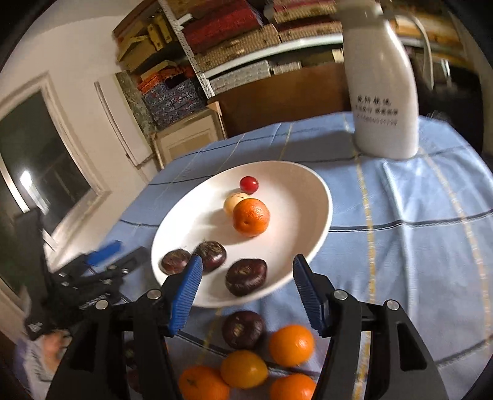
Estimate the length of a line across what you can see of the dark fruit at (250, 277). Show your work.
True size: about 4.0 cm
Edges: (225, 277), (266, 278)
Apparent size = sqrt((266 - 225)^2 + (278 - 277)^2) = 41 px
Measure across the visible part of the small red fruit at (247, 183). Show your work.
True size: about 3.0 cm
Edges: (242, 178), (255, 191)
Apparent size = sqrt((255 - 242)^2 + (191 - 178)^2) = 18 px
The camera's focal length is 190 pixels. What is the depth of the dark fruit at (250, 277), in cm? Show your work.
Distance = focal length * true size / apparent size = 190 * 4.0 / 41 = 18.5 cm
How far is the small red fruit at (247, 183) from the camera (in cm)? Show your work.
Distance = focal length * true size / apparent size = 190 * 3.0 / 18 = 31.7 cm
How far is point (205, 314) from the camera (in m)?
0.19
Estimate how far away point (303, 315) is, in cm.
15.3
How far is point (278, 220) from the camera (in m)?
0.25
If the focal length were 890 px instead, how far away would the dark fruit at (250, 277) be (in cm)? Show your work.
Distance = focal length * true size / apparent size = 890 * 4.0 / 41 = 86.8 cm
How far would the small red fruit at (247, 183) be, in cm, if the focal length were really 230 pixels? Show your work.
Distance = focal length * true size / apparent size = 230 * 3.0 / 18 = 38.3 cm
